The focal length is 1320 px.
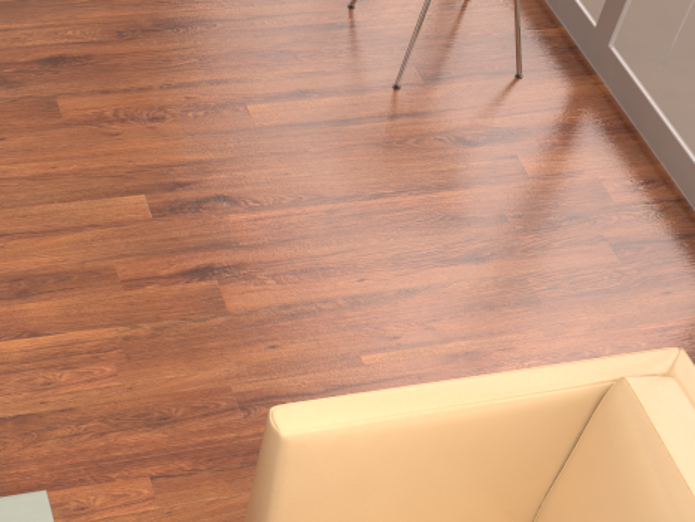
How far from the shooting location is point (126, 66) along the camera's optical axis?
169 inches

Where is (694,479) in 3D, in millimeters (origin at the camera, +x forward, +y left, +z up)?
(2350, -604, -384)

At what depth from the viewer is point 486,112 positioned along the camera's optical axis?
4457mm

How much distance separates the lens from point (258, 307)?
11.9 feet

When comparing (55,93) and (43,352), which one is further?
(55,93)

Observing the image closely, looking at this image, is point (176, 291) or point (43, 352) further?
point (176, 291)

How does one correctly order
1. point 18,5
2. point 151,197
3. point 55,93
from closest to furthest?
point 151,197 < point 55,93 < point 18,5

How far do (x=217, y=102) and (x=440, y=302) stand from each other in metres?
1.03

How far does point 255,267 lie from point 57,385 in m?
0.72

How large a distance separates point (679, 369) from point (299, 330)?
126cm

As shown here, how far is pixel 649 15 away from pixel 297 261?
57.3 inches

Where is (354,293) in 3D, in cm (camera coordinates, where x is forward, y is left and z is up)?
(374, -2, -9)

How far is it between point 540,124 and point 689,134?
0.47 metres

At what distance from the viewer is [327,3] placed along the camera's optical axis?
15.6 ft

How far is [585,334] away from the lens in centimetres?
379

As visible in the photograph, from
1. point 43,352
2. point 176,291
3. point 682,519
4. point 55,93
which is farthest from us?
point 55,93

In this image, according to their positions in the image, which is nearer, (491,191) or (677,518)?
(677,518)

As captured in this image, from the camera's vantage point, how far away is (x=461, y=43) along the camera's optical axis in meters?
4.71

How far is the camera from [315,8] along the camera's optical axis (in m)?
4.72

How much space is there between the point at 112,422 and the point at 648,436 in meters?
1.40

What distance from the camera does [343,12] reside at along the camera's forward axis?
4726mm

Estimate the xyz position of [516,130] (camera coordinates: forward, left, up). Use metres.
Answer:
(4.41, -0.53, 0.41)

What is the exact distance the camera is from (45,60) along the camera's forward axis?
14.0 feet
